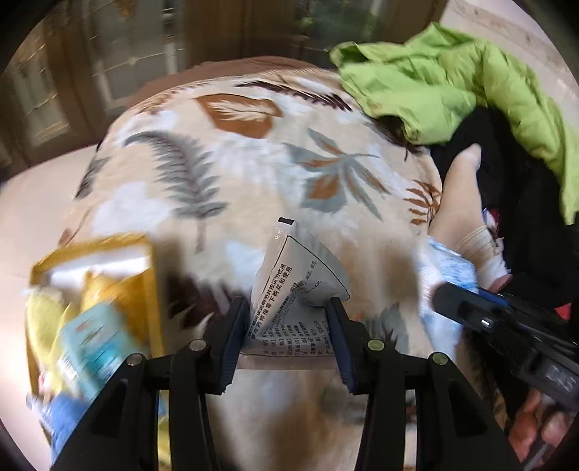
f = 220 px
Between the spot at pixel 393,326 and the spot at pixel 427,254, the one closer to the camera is the spot at pixel 427,254.
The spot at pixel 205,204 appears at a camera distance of 8.6 inches.
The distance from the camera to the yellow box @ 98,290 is 5.2 inches.
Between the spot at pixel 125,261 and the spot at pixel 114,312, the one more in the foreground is the spot at pixel 114,312.
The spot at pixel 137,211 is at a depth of 8.0 inches.
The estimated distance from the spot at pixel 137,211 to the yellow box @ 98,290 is 4.1 inches.
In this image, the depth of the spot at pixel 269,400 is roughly 5.9 inches.
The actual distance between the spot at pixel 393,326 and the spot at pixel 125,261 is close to 10.7 inches.
